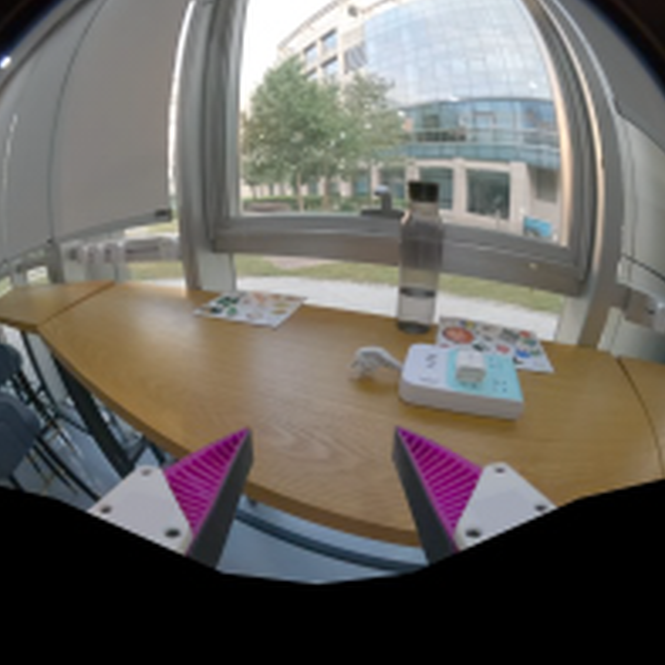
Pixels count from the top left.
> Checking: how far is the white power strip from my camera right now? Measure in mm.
317 mm
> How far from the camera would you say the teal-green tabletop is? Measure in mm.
No teal-green tabletop in view, so I can't say.
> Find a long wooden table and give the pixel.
(261, 396)
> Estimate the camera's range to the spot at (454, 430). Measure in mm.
293 mm
